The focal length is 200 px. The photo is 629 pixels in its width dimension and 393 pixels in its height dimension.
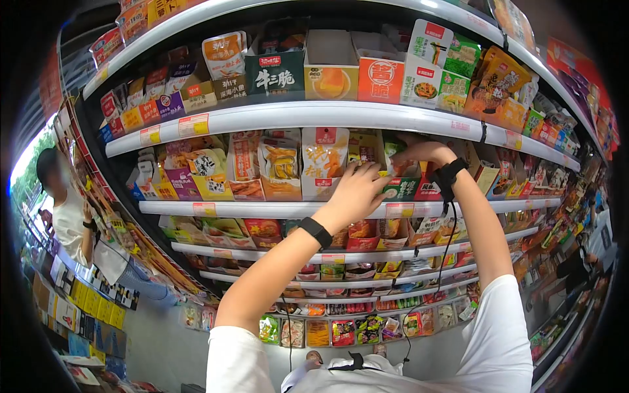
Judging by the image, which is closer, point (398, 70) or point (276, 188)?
point (398, 70)

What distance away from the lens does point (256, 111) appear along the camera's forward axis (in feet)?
0.95

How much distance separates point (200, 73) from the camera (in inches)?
11.79

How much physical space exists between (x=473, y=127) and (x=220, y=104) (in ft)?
1.52

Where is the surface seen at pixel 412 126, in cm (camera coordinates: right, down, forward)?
(15.0, -11.3, 28.3)

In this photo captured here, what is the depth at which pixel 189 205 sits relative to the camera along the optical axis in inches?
17.53

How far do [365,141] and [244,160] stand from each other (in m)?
0.28

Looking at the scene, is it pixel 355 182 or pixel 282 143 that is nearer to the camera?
pixel 355 182

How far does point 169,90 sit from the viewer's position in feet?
0.94

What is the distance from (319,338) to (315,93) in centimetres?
129.2

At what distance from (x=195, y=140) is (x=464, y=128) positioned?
21.68 inches

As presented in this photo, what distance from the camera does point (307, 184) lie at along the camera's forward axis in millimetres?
416

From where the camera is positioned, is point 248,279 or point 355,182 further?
point 355,182

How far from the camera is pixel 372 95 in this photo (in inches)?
10.79

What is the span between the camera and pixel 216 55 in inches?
8.76

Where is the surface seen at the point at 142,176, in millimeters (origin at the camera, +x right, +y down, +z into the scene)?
(-521, -60, 417)

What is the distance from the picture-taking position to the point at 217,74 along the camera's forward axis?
255 millimetres

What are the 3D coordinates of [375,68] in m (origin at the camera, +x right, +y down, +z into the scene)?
(0.082, -0.187, 0.241)

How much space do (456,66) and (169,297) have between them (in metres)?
1.84

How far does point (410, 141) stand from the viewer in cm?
37.3

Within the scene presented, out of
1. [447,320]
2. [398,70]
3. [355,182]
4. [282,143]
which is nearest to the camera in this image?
[398,70]

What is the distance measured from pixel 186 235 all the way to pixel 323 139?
1.797ft

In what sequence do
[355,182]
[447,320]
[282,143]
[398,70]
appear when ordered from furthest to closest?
[447,320]
[282,143]
[355,182]
[398,70]
